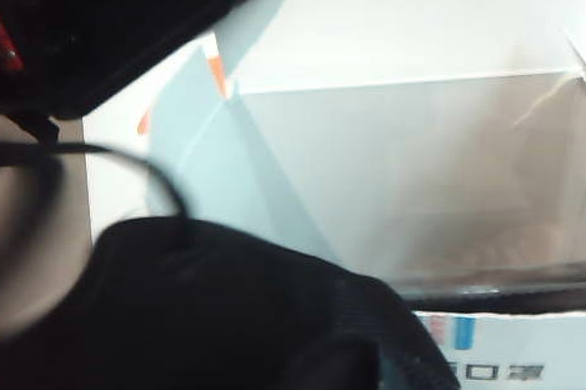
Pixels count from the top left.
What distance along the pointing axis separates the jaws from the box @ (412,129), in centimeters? 12.3 centimeters
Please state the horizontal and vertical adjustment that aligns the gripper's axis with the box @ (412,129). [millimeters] 37 millimeters to the right, 30 millimeters down
